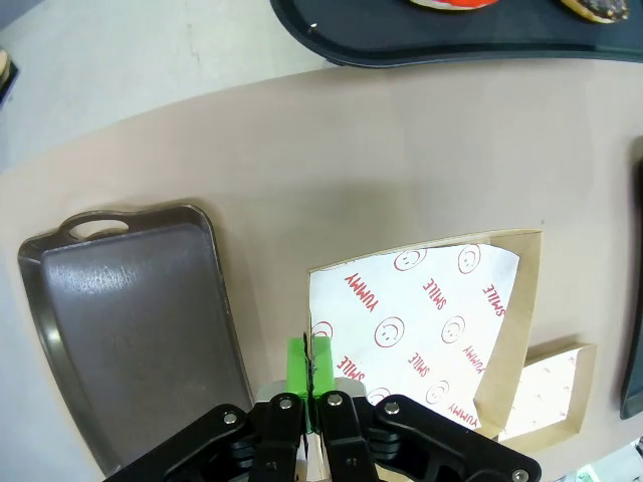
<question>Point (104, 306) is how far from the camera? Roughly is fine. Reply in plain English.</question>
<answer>About 370 millimetres.</answer>
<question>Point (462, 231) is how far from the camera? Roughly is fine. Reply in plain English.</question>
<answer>About 338 millimetres.</answer>
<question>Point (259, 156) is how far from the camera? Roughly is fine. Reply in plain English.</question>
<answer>About 336 millimetres.</answer>
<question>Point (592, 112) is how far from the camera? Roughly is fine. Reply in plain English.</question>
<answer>About 306 millimetres.</answer>
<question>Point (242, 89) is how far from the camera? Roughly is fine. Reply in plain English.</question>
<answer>About 325 millimetres.</answer>
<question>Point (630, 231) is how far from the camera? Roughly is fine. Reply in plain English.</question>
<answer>About 326 millimetres.</answer>
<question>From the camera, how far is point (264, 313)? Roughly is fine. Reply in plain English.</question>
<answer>It's 363 millimetres away.</answer>
